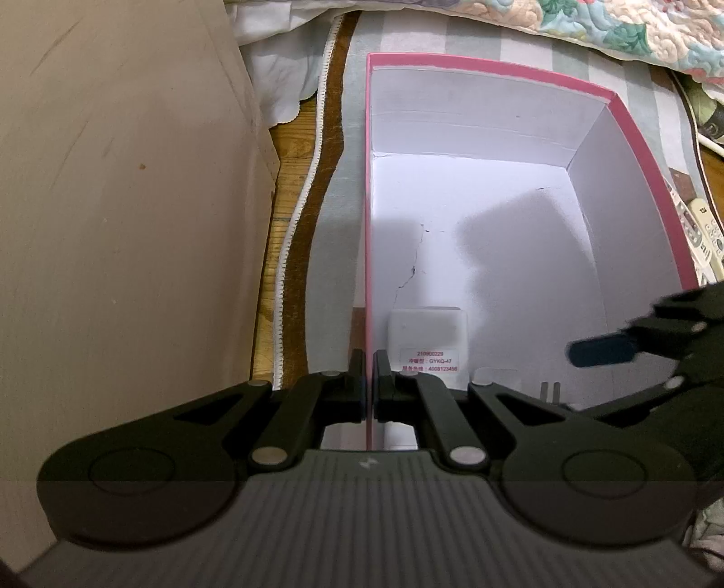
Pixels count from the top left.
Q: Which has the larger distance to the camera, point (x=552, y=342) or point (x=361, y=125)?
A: point (x=361, y=125)
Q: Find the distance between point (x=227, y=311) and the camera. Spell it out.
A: eight inches
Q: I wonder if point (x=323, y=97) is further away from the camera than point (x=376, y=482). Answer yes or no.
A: yes
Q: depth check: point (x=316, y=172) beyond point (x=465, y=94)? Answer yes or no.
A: yes
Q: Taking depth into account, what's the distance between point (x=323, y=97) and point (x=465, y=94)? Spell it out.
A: six inches
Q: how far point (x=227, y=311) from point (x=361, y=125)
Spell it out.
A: eight inches
